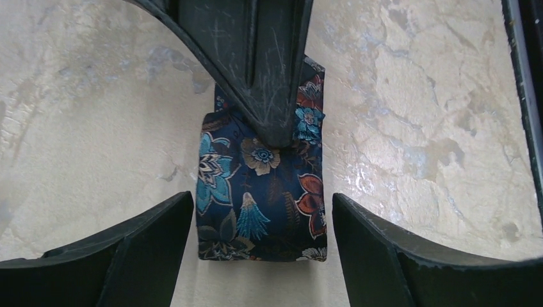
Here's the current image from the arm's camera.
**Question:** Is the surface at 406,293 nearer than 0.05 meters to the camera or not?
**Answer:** nope

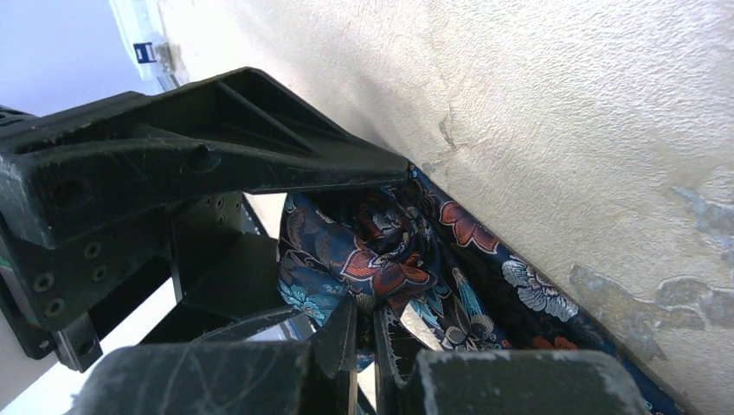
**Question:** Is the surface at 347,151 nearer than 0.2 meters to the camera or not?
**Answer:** yep

